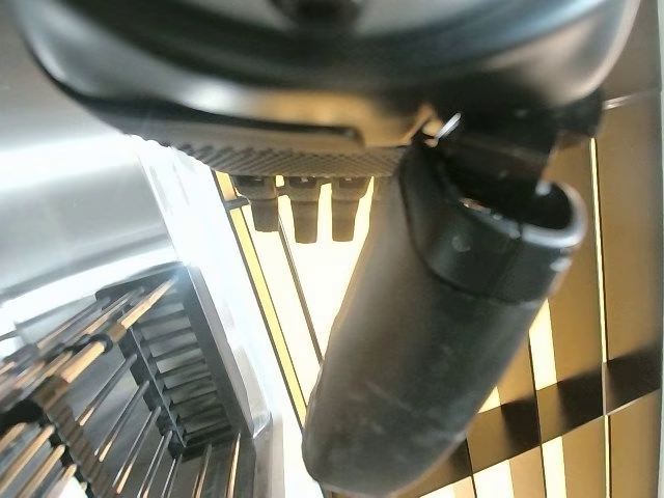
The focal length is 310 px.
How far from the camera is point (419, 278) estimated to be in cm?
5.5

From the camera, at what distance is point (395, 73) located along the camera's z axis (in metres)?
0.046

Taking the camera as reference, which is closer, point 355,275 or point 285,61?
point 285,61

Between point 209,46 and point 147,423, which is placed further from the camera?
point 147,423

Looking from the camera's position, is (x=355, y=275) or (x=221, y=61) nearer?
(x=221, y=61)

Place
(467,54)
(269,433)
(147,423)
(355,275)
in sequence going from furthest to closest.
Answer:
1. (269,433)
2. (147,423)
3. (355,275)
4. (467,54)

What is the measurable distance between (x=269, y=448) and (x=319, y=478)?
13.21 inches

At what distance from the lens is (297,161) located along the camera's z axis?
7.4 cm

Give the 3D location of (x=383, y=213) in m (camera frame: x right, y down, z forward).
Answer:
(0.007, -0.009, 0.059)

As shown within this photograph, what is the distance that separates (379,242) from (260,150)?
33mm

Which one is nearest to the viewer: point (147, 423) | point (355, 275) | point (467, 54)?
point (467, 54)

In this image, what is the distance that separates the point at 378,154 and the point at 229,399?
338 mm

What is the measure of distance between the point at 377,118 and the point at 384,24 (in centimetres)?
1.4

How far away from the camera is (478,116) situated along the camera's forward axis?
52 mm

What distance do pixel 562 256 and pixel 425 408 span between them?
0.124 ft

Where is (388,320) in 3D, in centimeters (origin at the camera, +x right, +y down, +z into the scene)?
(0.8, 1.1, 6.0)

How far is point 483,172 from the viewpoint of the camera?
0.176ft

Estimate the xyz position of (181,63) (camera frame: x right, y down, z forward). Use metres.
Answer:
(-0.024, -0.029, 0.047)

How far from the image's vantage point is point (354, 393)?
0.069 metres

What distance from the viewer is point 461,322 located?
55 millimetres

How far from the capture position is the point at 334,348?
0.236 feet

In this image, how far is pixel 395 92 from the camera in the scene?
0.049 metres
